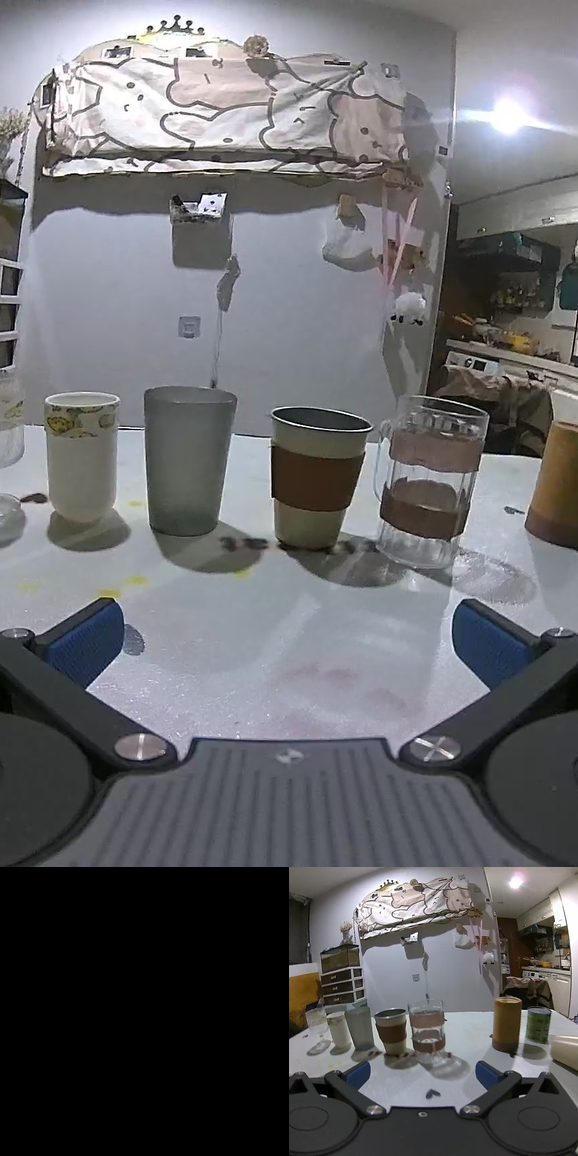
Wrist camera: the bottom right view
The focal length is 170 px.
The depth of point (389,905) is 1.09 meters.
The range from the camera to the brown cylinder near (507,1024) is 0.34 meters.
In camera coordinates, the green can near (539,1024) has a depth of 0.36 meters.
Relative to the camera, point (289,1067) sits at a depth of 0.31 meters.
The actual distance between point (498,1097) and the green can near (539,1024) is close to 0.38 meters.
